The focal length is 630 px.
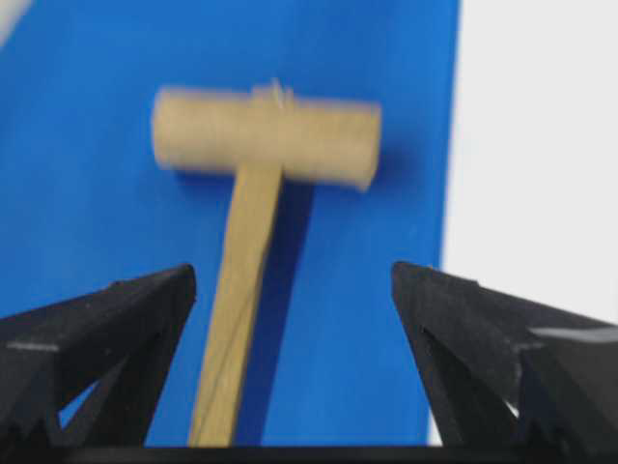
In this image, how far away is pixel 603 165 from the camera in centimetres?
35.3

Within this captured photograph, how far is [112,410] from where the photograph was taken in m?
0.118

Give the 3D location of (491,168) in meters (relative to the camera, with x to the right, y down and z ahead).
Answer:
(0.106, -0.041, 0.357)

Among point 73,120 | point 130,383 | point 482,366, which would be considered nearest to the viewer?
point 482,366

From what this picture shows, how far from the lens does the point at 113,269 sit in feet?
1.108

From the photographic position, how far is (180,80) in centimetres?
40.4

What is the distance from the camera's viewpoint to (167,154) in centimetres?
35.3

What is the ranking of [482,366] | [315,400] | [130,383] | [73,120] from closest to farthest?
[482,366] < [130,383] < [315,400] < [73,120]

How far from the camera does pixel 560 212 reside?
0.340 m

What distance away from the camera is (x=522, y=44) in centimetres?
40.4

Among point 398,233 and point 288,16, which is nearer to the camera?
point 398,233

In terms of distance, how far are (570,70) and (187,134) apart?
24.0cm

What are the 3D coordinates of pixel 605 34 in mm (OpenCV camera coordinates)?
(195, -134, 405)

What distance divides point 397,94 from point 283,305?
0.515 feet

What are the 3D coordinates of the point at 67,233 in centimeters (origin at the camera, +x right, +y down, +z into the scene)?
(-13.3, -0.4, 35.1)

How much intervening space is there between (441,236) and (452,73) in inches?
4.71

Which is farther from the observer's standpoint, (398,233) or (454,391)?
(398,233)

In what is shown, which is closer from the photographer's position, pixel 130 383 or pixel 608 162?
pixel 130 383

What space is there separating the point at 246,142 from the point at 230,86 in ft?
0.251

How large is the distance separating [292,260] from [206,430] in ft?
0.330

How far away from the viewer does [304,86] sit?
398mm

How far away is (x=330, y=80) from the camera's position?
1.309 ft

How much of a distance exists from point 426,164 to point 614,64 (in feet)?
0.471
